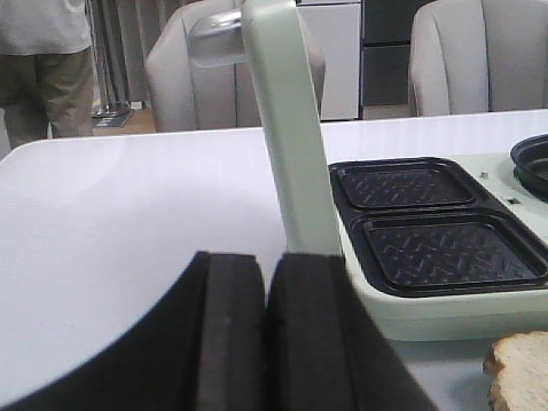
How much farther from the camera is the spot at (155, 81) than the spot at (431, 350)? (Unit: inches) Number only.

43.3

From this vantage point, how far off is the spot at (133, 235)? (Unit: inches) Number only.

23.5

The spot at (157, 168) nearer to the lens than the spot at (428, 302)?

No.

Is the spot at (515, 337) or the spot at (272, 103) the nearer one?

spot at (272, 103)

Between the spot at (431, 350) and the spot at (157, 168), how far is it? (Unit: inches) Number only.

19.0

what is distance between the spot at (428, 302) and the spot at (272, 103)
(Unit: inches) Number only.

6.4

